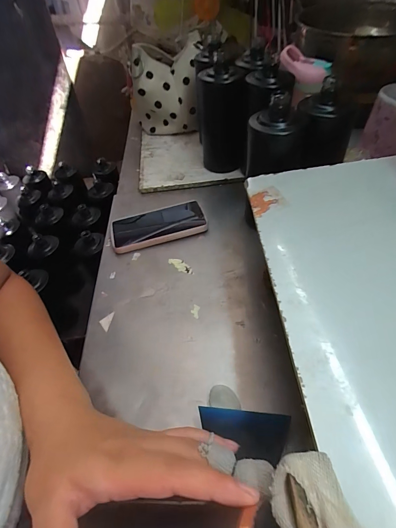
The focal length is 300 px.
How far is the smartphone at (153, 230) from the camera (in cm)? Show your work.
Opposite edges: (111, 239), (204, 215)
Real span across the line of sight ≈ 16.8 cm
Apparent span = √((204 - 111)² + (239 - 215)²) = 96 px
Distance = focal length · real span / apparent span = 300 · 16.8 / 96 = 52.5 cm
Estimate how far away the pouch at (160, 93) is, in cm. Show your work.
Opposite edges: (154, 45), (154, 135)
Real span across the line of sight ≈ 19.9 cm
Apparent span = 135 - 45 = 90 px
Distance = focal length · real span / apparent span = 300 · 19.9 / 90 = 66.3 cm
